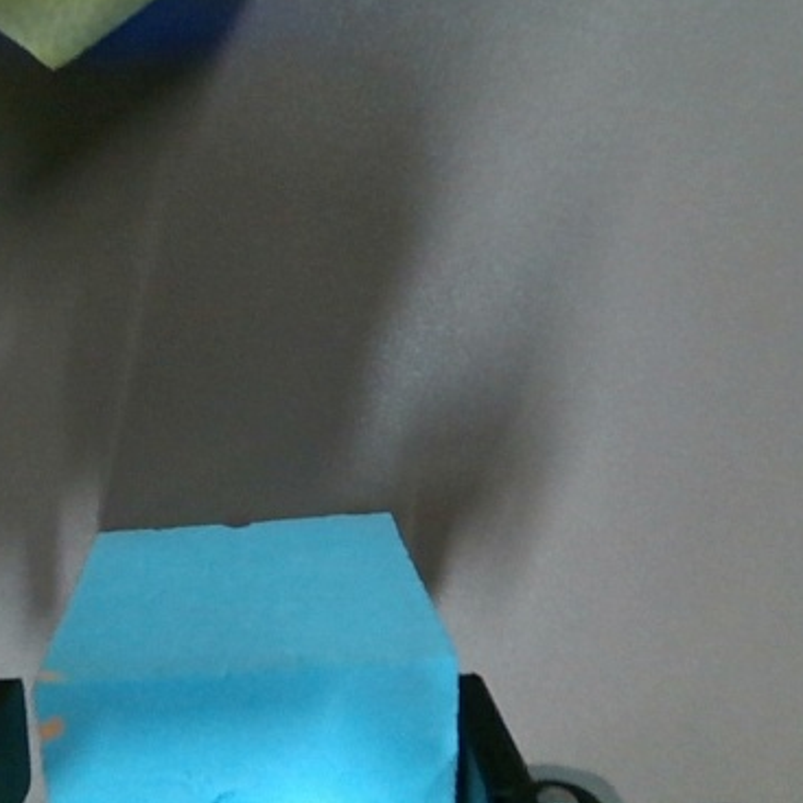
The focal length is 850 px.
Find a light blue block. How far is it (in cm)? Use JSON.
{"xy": [248, 707], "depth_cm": 11.7}
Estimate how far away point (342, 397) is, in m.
0.168
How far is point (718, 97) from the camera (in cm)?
15.9
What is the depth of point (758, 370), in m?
0.171
